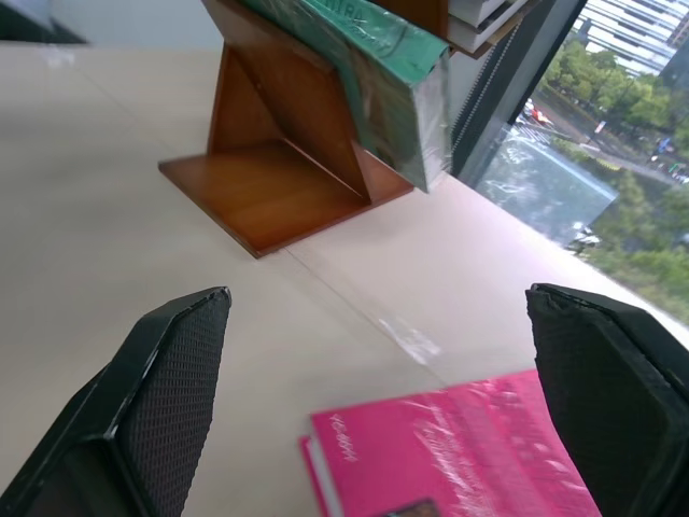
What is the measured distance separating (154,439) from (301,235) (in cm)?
36.1

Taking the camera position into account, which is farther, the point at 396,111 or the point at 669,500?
the point at 396,111

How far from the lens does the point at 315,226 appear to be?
438 mm

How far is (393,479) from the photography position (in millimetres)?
252

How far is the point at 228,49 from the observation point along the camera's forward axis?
0.423m

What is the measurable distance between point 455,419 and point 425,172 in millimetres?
194

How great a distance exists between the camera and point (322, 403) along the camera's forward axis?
0.292m

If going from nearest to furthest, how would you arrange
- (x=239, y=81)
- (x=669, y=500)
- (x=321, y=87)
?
1. (x=669, y=500)
2. (x=321, y=87)
3. (x=239, y=81)

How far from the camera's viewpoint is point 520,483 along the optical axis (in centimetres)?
27.3

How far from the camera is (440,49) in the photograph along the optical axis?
0.246m

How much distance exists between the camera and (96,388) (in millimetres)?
63

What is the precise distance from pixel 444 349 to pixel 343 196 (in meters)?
0.215

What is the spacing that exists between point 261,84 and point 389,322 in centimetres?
27.9

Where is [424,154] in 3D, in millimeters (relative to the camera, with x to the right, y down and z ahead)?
(67, -81, 332)

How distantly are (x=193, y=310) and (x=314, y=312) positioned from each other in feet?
0.901

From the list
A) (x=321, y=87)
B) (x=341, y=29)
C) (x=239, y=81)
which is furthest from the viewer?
(x=239, y=81)

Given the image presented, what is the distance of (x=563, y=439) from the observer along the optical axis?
8.4cm

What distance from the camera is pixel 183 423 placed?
0.074 metres

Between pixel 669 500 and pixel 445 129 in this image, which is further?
pixel 445 129

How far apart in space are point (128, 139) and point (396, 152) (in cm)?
30.1

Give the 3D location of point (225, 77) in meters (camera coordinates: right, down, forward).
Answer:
(-0.119, -0.190, 0.443)

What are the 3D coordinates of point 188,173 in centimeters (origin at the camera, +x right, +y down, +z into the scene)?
(-15.5, -8.7, 44.0)

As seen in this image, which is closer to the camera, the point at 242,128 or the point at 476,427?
the point at 476,427
